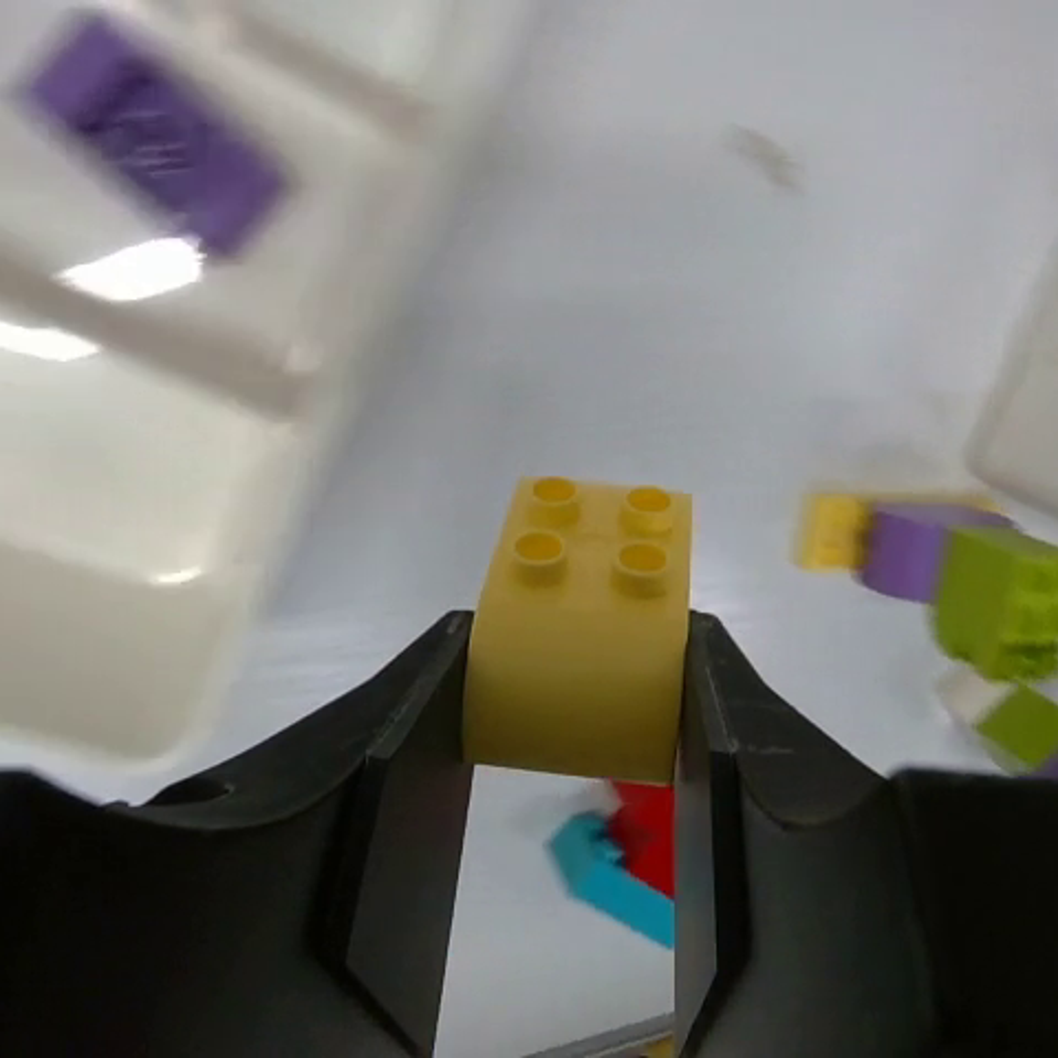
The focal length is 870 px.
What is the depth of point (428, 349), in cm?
29.0
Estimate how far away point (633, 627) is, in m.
0.129
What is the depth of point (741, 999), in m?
0.069
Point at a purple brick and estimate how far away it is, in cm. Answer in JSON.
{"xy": [113, 93], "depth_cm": 21.9}
